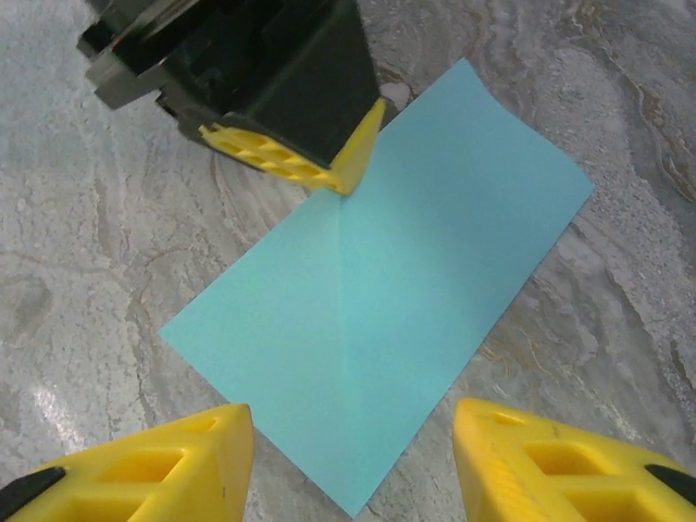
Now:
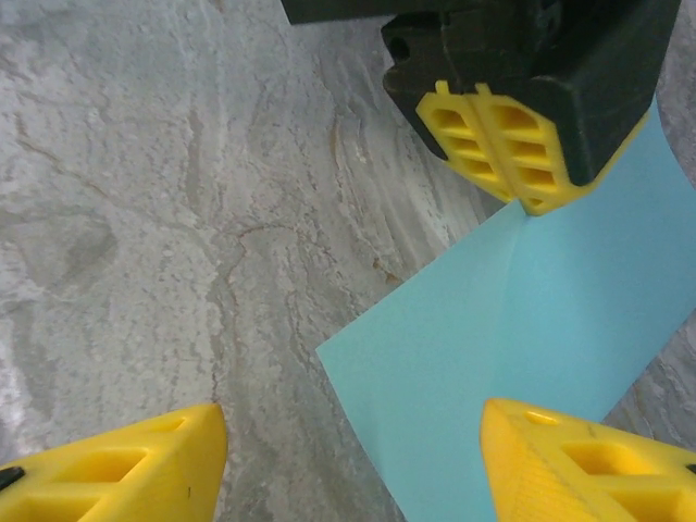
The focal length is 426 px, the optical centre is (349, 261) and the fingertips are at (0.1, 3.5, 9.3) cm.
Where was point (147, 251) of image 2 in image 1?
[75, 295]
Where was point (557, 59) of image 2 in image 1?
[238, 98]
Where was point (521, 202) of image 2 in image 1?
[328, 189]
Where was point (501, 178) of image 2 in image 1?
[300, 176]
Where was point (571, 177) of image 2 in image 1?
[319, 165]
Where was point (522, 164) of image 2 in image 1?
[294, 164]
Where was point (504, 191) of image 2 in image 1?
[312, 184]
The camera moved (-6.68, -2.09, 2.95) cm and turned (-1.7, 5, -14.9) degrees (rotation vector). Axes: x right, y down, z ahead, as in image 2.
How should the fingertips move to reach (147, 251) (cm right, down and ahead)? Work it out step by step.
Match in image 1: (75, 295)
Lens distortion: small
With the camera's turn undone = (75, 295) rotated by (1.7, -5, 14.9) degrees = (22, 203)
Parallax in x = 22 - 147 = -125 px
Pixels from centre = 22 - 349 = -327 px
Depth = (focal length * move right - pixels from centre * move ahead) / parallax = (426 * (-6.68) - (-327) * 2.95) / (-125) = (-2845.68 - (-964.65)) / (-125) = -1881.03 / (-125) = 15.0 cm
Right of the camera = (x - centre x) * depth / focal length = (147 - 349) * 15.0 / 426 = -7.1 cm
Down from the camera = (y - centre y) * depth / focal length = (251 - 261) * 15.0 / 426 = -0.4 cm
From the fingertips = (right, down, depth) - fingertips = (-7.1, -0.4, 15.0) - (0.1, 3.5, 9.3) = (-7.2, -3.9, 5.7) cm
Would the fingertips close on that exact spot? no
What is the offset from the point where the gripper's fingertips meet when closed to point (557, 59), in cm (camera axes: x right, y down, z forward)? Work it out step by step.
Match in image 1: (238, 98)
Lens distortion: small
With the camera's turn undone = (238, 98) rotated by (1.7, -5, 14.9) degrees = (246, 51)
Parallax in x = 246 - 557 = -311 px
Pixels from centre = 246 - 349 = -103 px
Depth = (focal length * move right - pixels from centre * move ahead) / parallax = (426 * (-6.68) - (-103) * 2.95) / (-311) = (-2845.68 - (-303.85)) / (-311) = -2541.83 / (-311) = 8.2 cm
Right of the camera = (x - centre x) * depth / focal length = (557 - 349) * 8.2 / 426 = 4.0 cm
Down from the camera = (y - centre y) * depth / focal length = (59 - 261) * 8.2 / 426 = -3.9 cm
From the fingertips = (right, down, depth) - fingertips = (4.0, -3.9, 8.2) - (0.1, 3.5, 9.3) = (3.9, -7.4, -1.1) cm
Would the fingertips close on that exact spot? no
